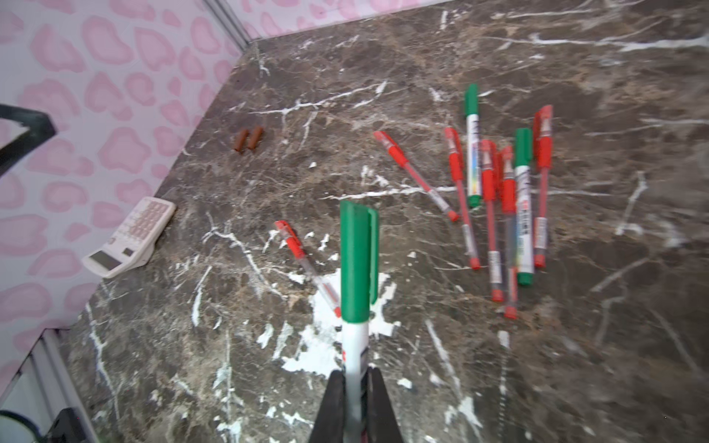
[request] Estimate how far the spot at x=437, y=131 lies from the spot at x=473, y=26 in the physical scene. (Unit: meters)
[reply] That's roughly 0.162 meters.
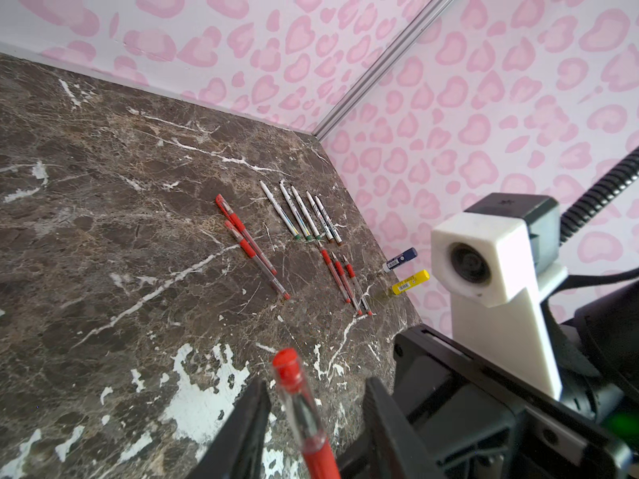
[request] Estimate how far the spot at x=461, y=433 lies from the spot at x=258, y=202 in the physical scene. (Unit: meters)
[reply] That's roughly 0.446 meters.
